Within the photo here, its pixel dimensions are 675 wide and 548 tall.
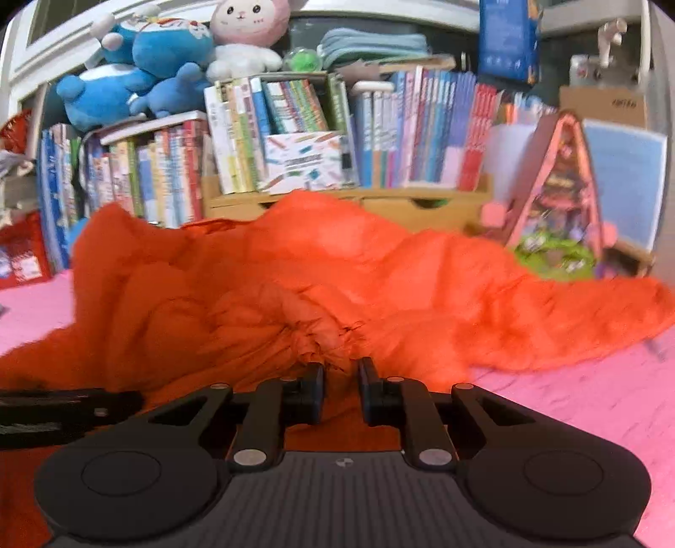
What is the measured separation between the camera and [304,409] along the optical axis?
0.294 ft

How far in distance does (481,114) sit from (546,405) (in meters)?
0.513

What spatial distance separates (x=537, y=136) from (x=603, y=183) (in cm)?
15.0

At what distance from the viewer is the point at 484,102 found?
0.467 meters

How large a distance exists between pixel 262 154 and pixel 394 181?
0.233 m

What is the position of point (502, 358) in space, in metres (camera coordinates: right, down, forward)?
(0.120, 0.051, 0.218)

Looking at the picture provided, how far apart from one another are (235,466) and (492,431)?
56mm

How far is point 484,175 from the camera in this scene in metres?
0.517

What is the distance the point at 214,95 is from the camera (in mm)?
444

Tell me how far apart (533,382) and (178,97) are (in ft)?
2.058

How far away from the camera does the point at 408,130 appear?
0.481m

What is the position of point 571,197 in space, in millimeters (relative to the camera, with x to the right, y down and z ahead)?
(309, -128, 336)

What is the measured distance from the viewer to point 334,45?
1.479 feet

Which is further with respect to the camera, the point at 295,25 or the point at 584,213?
the point at 295,25

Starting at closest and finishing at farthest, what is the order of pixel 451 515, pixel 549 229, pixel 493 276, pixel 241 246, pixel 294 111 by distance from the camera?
pixel 451 515, pixel 493 276, pixel 241 246, pixel 549 229, pixel 294 111

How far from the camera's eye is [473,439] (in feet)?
0.219

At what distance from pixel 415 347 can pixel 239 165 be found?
0.468m

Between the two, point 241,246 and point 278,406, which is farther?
point 241,246

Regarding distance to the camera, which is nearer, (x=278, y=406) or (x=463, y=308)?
(x=278, y=406)

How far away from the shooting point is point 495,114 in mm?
468

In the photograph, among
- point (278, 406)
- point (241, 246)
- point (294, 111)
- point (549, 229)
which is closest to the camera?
point (278, 406)

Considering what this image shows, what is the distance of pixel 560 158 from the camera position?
317mm

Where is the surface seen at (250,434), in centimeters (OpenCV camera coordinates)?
(-2.1, 3.2, 6.3)
